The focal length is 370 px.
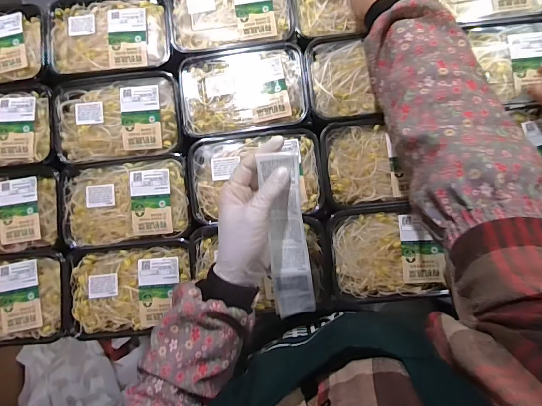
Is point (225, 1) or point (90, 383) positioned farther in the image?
point (90, 383)

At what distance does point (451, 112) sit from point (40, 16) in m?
0.589

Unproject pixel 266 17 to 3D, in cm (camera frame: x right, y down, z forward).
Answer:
(-0.6, -26.7, 53.5)

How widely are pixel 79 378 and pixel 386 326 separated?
1304 mm

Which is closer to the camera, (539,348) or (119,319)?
(539,348)

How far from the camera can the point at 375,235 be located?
48.9 cm

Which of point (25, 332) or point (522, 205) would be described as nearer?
point (522, 205)

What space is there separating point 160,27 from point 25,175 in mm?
290

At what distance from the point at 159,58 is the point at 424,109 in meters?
0.382

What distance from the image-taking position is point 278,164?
1.200 ft

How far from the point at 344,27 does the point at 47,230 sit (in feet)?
1.695

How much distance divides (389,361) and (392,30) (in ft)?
1.161

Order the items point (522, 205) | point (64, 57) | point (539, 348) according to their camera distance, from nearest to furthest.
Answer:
point (539, 348) → point (522, 205) → point (64, 57)

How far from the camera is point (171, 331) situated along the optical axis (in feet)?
1.199

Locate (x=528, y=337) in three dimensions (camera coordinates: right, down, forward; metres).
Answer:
(0.154, 0.080, 0.219)

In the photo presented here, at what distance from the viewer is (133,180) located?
0.521 m

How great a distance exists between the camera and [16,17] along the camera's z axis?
22.20 inches

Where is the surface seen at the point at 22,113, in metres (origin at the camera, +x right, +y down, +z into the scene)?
(-0.358, -0.129, 0.547)

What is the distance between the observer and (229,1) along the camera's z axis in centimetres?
53.9

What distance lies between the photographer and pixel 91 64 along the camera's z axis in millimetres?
552

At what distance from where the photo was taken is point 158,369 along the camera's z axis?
1.196 ft

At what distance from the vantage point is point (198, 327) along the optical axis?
0.364 meters

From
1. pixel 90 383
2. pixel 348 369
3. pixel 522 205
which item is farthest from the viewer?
pixel 90 383
